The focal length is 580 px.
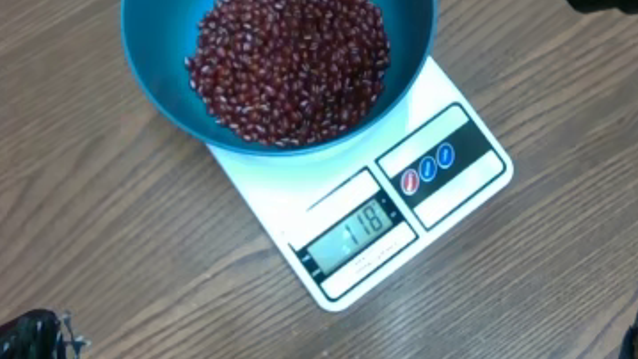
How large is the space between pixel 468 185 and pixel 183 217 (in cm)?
18.4

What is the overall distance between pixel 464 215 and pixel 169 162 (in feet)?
0.650

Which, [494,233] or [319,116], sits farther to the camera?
[494,233]

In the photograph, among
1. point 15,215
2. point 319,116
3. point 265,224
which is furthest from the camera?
point 15,215

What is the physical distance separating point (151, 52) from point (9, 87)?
14.9 centimetres

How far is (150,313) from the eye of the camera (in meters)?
0.372

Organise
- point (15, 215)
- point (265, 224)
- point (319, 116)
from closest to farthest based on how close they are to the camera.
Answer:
point (319, 116), point (265, 224), point (15, 215)

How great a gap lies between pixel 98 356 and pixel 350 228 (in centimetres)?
17.4

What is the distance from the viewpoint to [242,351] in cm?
36.5

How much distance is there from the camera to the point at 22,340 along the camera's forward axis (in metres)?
0.088

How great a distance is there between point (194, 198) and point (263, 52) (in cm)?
10.8

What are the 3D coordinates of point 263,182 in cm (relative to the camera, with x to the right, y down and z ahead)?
(-3.4, 0.1, 36.5)

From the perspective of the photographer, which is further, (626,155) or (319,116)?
(626,155)

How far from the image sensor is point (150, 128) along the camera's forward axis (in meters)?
0.396

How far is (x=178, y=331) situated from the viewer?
369mm

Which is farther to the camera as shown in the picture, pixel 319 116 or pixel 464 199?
pixel 464 199

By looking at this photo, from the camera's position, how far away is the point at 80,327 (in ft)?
1.222

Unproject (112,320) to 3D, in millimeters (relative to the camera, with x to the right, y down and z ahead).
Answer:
(-128, 87, 373)

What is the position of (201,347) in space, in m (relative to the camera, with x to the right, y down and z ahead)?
(-0.071, 0.103, 0.367)

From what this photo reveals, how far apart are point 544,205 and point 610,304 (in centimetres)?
7.3

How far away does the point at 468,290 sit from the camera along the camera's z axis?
36.6 cm

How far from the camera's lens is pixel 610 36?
39.4 centimetres

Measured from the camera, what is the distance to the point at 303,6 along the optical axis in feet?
1.156
